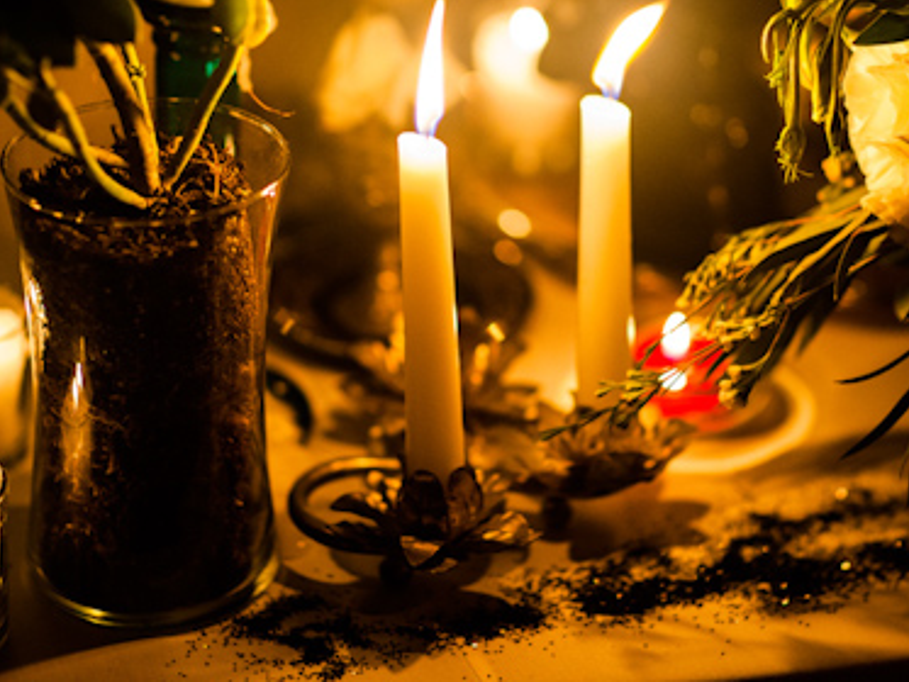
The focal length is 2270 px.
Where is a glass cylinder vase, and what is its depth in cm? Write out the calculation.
Pixel: (149, 383)
Opposite edges: (149, 622), (159, 101)
Apparent span = sqrt((159 - 149)**2 + (622 - 101)**2) = 521 px
Physical span ~ 19.0 cm
Distance = focal length * physical span / apparent span = 2270 * 19.0 / 521 = 82.8 cm
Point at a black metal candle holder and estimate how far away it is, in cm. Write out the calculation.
Pixel: (410, 515)
Opposite edges: (288, 500), (534, 532)
Apparent span = sqrt((534 - 288)**2 + (532 - 500)**2) = 248 px
Physical span ~ 9.6 cm
Distance = focal length * physical span / apparent span = 2270 * 9.6 / 248 = 87.9 cm
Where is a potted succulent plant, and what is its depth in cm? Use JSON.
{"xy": [110, 203], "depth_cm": 81.5}
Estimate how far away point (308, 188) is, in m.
1.146
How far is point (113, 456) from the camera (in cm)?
82.5
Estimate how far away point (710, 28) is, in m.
1.103
